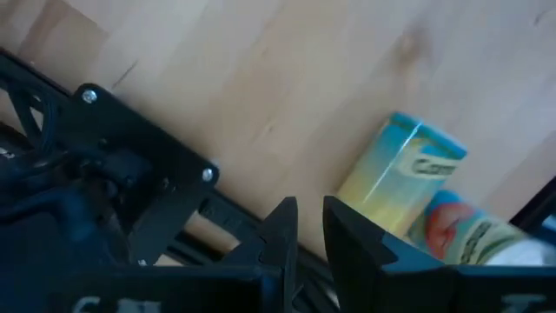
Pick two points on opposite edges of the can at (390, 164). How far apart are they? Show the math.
Real span ≈ 6.9 cm
Endpoints: (367, 148), (432, 194)
Apparent span = √((432 - 367)² + (194 - 148)²) = 80 px
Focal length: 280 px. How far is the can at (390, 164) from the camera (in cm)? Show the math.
Depth = focal length · real span / apparent span = 280 · 6.9 / 80 = 24.1 cm
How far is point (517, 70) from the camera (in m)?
0.26
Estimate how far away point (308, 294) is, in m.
0.23
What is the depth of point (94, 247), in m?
0.13
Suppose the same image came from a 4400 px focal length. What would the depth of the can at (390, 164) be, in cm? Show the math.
Depth = focal length · real span / apparent span = 4400 · 6.9 / 80 = 379.5 cm
